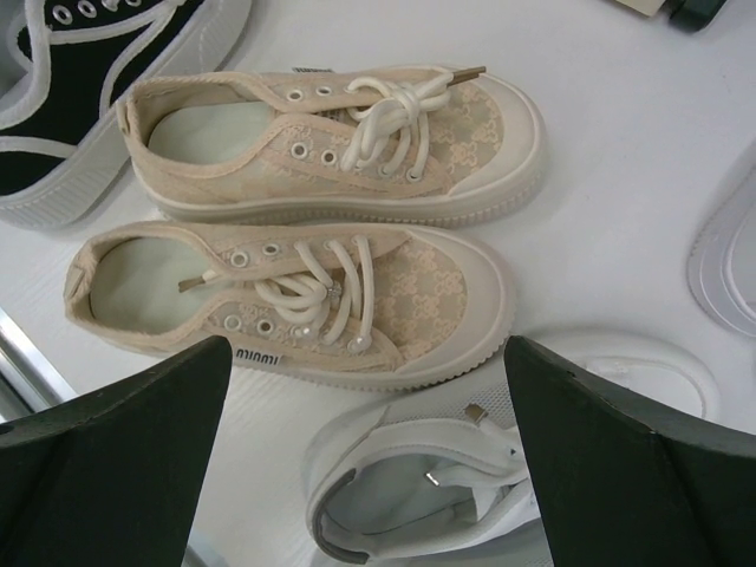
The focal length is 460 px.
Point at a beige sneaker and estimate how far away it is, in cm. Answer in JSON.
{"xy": [352, 306], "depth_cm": 23.3}
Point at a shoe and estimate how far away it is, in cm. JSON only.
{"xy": [72, 53], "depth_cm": 24.4}
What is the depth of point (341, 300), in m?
0.231
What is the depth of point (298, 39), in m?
0.326
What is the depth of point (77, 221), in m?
0.306
